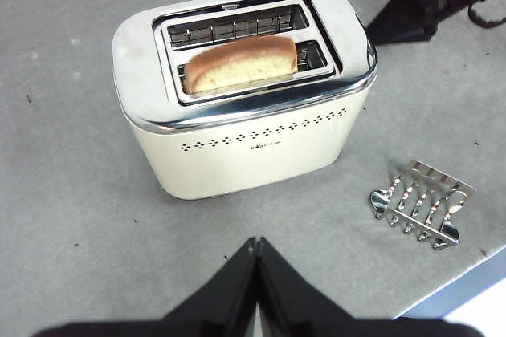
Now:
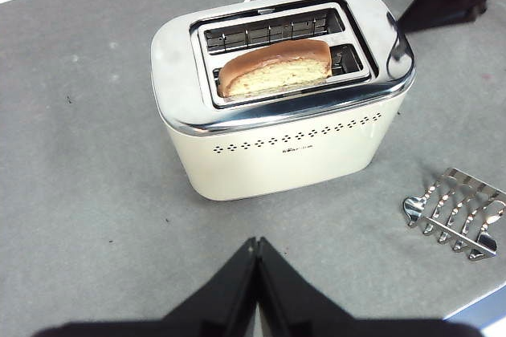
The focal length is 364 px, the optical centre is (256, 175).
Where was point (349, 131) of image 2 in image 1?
[316, 126]
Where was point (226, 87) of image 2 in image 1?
[192, 83]
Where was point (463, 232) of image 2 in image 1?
[427, 222]
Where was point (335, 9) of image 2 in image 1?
[299, 5]
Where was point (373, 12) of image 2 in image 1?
[336, 8]
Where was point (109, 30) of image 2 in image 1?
[70, 26]
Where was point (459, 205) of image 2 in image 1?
[423, 196]
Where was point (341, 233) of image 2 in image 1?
[312, 227]
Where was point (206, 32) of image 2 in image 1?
[169, 28]
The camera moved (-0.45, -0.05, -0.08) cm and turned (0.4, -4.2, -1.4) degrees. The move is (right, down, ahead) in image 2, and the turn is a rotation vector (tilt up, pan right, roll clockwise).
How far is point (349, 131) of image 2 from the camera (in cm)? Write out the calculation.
Same point in image 1: (316, 126)
Lens distortion: small
Corrected for the turn = (316, 126) rotated by (-0.4, 4.2, 1.4) degrees = (345, 130)
Parallax in x = 345 - 349 = -4 px, too small to triangulate
Depth by eye ≈ 36.3 cm
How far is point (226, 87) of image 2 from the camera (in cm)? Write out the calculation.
Same point in image 1: (192, 83)
Lens distortion: small
Corrected for the turn = (192, 83) rotated by (-0.4, 4.2, 1.4) degrees = (221, 85)
Parallax in x = 221 - 226 = -5 px, too small to triangulate
Depth by eye ≈ 32.1 cm
